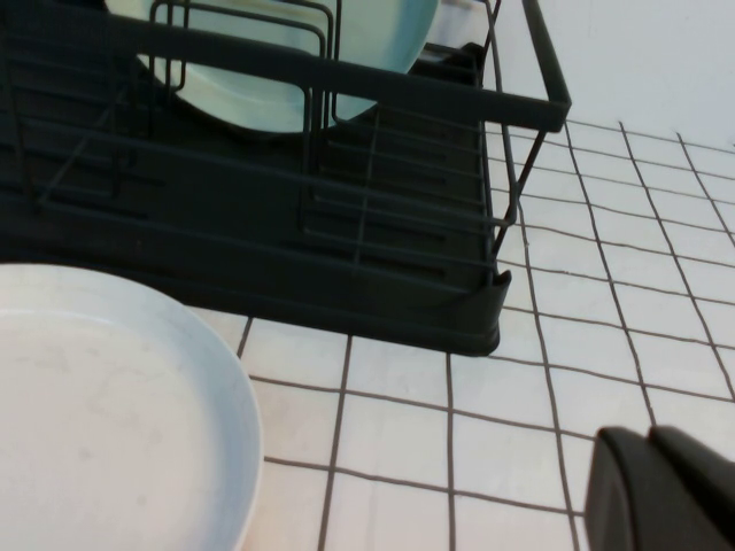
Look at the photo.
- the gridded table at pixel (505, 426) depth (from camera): 30.0 centimetres
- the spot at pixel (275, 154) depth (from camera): 41.5 centimetres
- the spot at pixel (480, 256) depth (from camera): 36.2 centimetres
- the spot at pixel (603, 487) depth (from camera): 10.8 centimetres
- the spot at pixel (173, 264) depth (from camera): 32.0 centimetres
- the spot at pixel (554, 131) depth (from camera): 26.8 centimetres
